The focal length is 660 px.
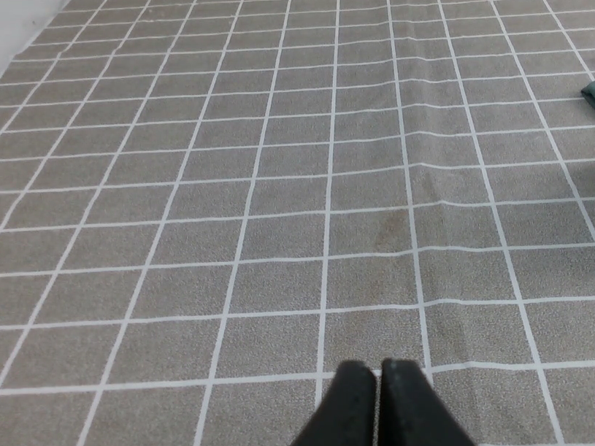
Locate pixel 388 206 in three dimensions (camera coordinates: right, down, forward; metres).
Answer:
(0.052, -0.009, 0.375)

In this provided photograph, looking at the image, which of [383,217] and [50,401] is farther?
[383,217]

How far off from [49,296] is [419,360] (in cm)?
19.1

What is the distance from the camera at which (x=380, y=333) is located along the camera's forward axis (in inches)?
11.82

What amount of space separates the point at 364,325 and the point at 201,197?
5.85 inches

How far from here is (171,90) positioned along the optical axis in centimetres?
52.4

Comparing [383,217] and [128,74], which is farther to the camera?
[128,74]

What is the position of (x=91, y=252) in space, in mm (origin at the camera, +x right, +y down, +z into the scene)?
(-112, 17, 374)

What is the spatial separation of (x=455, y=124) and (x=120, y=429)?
286mm

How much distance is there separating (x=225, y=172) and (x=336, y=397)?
0.334 metres

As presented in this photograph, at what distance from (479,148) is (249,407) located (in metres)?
0.230

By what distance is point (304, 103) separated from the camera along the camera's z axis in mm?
488

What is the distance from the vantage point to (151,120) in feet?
1.604

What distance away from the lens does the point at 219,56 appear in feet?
1.864

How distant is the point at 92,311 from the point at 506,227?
218 millimetres

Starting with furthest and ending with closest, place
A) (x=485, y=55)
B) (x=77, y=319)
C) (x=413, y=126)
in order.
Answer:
1. (x=485, y=55)
2. (x=413, y=126)
3. (x=77, y=319)

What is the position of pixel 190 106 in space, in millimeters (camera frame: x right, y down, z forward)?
(-78, -86, 502)

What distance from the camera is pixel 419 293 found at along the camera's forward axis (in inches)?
12.50

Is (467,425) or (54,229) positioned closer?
(467,425)

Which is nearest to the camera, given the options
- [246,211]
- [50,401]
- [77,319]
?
[50,401]

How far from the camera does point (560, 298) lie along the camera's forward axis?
0.302 metres

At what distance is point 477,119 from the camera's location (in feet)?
1.450

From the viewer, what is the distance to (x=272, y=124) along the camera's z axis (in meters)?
0.468
